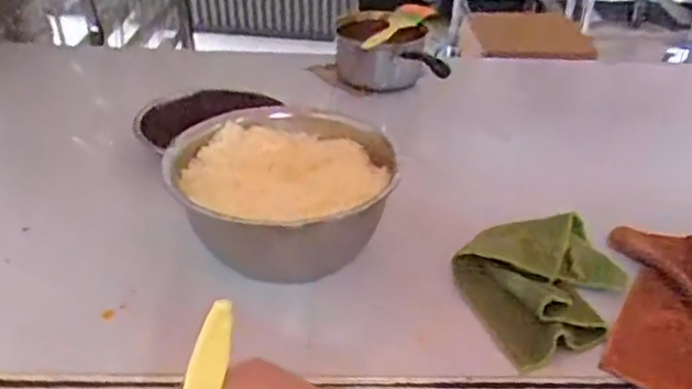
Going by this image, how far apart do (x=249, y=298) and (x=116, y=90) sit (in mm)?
771

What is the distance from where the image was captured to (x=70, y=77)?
1.33m

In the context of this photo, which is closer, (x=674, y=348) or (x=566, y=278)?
(x=674, y=348)

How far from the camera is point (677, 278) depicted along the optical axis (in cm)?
72.8

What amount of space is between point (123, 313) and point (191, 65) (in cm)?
69.9

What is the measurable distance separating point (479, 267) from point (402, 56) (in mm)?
513

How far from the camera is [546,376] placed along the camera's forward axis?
2.087ft

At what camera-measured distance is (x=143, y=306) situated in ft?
2.36

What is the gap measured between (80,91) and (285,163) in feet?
2.19

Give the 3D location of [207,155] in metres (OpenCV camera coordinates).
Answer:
(-0.153, -0.042, 0.794)

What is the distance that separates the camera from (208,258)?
0.75m

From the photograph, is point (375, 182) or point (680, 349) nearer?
point (680, 349)

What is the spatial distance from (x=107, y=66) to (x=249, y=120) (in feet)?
2.02

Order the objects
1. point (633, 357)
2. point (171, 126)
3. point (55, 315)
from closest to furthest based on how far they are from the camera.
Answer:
point (633, 357) → point (55, 315) → point (171, 126)

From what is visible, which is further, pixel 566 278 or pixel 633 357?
pixel 566 278

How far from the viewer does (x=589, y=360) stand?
0.65 metres

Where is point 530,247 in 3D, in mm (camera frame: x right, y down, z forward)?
(199, 57, 738)

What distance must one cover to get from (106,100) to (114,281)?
2.350ft

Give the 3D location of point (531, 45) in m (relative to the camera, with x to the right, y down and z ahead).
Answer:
(0.492, -0.390, 1.847)

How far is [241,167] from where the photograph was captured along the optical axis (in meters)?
0.80

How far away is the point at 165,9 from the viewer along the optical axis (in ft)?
6.73

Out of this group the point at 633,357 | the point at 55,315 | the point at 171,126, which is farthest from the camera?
the point at 171,126

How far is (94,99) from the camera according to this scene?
135.3 centimetres
